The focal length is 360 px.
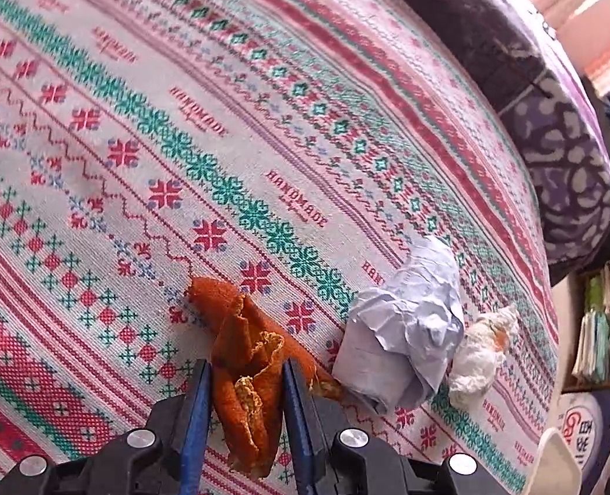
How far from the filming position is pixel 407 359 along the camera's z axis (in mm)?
142

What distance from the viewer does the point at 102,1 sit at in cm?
16.8

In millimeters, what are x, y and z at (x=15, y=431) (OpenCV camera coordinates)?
(-109, 69, 91)

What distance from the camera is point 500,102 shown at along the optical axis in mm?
414

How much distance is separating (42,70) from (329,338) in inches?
8.23

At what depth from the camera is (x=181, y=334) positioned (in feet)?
0.453

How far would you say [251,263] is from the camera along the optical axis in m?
0.163

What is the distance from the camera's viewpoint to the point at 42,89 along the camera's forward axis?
0.445ft

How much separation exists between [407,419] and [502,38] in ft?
1.560

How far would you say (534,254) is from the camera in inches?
12.63

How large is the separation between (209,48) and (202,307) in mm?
160

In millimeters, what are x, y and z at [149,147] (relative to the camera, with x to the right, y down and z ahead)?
(-72, -50, 155)

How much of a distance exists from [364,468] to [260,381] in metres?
0.048

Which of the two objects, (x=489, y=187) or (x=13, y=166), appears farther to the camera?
(x=489, y=187)

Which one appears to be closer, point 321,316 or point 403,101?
point 321,316

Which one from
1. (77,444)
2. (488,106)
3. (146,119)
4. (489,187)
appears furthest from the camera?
(488,106)

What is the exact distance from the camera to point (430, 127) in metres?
0.270
